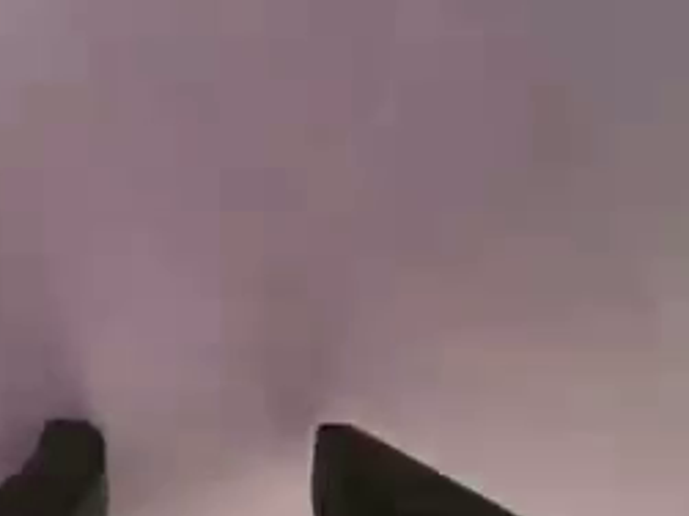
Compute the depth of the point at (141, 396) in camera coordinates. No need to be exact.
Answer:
10 cm.
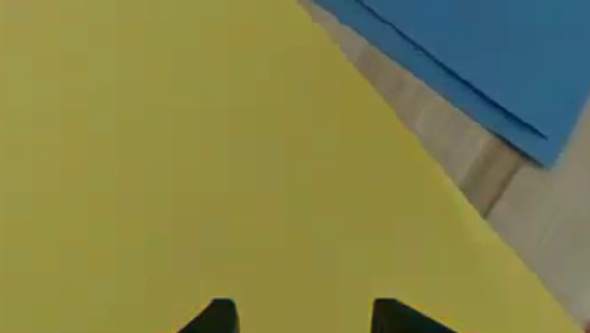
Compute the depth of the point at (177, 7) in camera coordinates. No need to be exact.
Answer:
23 cm.
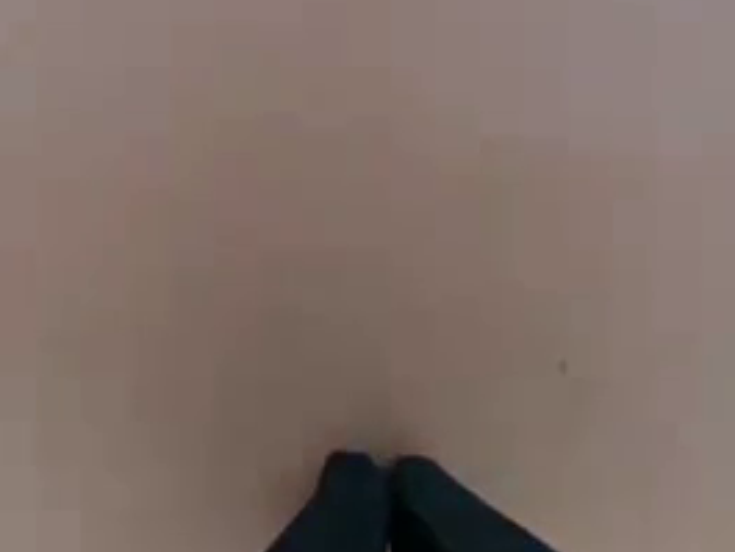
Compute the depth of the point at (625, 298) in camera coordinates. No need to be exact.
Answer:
10 cm.
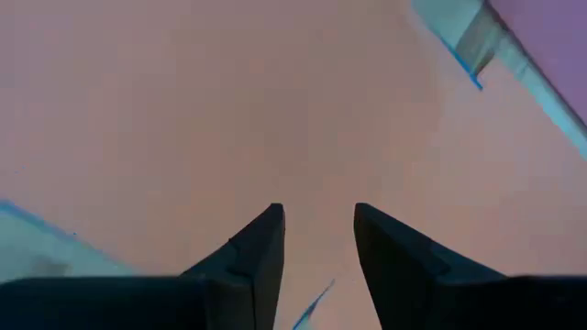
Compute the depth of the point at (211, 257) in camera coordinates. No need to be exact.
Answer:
7 cm.
